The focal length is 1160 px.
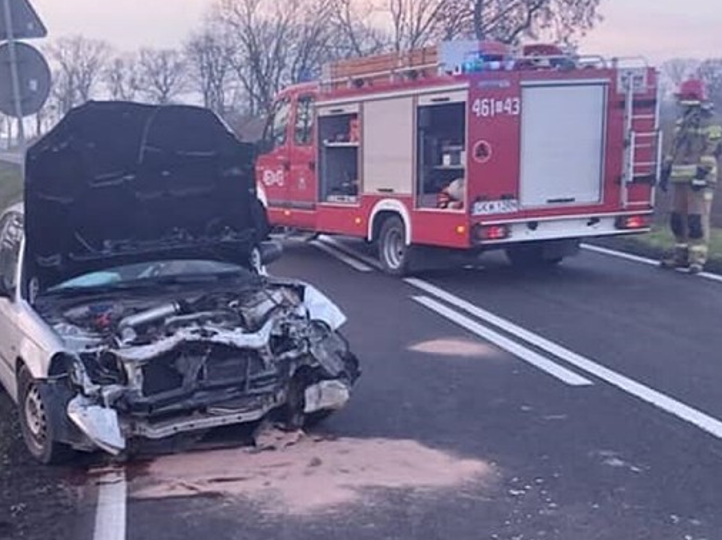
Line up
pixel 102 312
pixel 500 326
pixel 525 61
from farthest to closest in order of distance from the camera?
pixel 525 61
pixel 500 326
pixel 102 312

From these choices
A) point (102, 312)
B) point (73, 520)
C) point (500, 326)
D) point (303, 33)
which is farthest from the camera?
point (303, 33)

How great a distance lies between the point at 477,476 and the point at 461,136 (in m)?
7.82

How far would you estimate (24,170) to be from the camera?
701cm

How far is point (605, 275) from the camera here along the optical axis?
14.1 m

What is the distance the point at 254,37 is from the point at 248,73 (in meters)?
3.50

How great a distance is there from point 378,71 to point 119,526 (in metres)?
10.4

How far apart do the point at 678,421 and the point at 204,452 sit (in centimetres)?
296

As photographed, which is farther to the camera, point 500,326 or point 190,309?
point 500,326

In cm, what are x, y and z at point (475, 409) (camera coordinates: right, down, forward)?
(77, 94, 777)

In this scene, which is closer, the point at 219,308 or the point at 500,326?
the point at 219,308

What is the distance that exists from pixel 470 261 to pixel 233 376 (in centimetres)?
917

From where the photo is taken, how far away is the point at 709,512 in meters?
5.64

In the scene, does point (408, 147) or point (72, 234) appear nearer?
point (72, 234)

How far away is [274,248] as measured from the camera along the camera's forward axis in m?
8.39

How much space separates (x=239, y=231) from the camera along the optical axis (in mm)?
8032

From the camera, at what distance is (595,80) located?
1378cm

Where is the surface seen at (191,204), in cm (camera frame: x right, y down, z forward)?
(-115, -44, 784)

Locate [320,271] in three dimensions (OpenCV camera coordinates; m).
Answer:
(-0.54, 0.02, 15.43)

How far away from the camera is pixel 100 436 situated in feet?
20.6

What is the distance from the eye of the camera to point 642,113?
1395 cm

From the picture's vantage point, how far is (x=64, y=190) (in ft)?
23.9

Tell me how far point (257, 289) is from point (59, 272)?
128 centimetres
